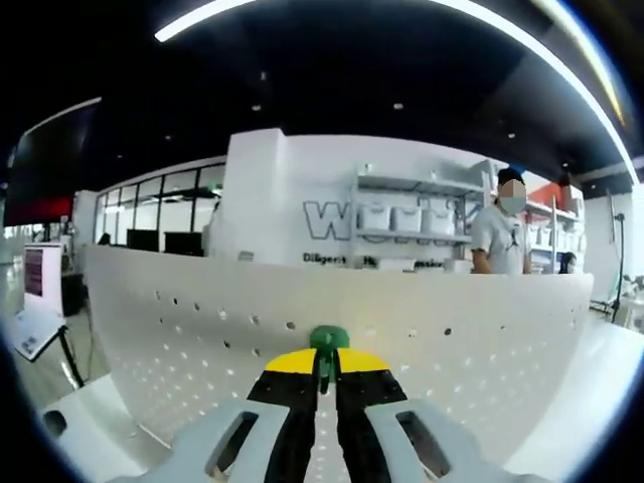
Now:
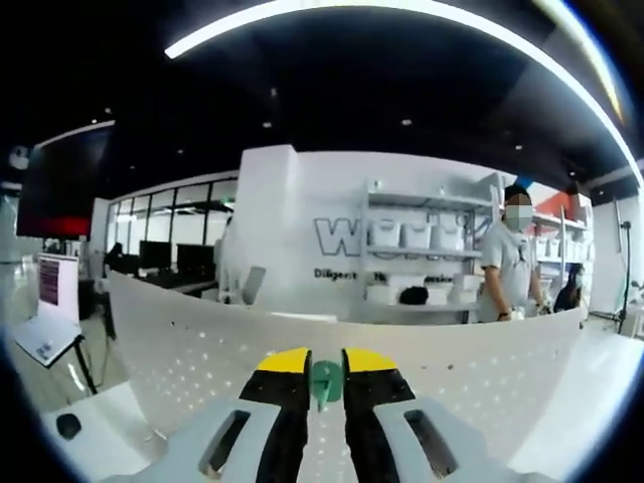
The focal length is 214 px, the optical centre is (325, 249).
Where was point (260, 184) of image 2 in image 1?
[248, 168]
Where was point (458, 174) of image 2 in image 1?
[449, 160]
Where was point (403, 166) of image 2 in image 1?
[393, 150]
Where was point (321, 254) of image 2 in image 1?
[310, 237]
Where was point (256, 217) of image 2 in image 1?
[244, 202]
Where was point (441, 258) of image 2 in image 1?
[431, 242]
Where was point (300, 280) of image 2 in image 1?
[289, 264]
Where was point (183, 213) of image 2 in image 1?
[171, 202]
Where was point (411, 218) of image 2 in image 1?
[401, 202]
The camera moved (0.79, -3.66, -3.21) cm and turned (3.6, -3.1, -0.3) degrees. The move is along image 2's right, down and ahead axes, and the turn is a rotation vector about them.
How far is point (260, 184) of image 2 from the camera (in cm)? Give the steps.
Match in image 1: (248, 168)
Lens distortion: too large to triangulate
Estimated depth ≈ 260.6 cm
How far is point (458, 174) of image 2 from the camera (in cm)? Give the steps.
Match in image 1: (449, 160)
Lens distortion: too large to triangulate
Estimated depth ≈ 240.7 cm
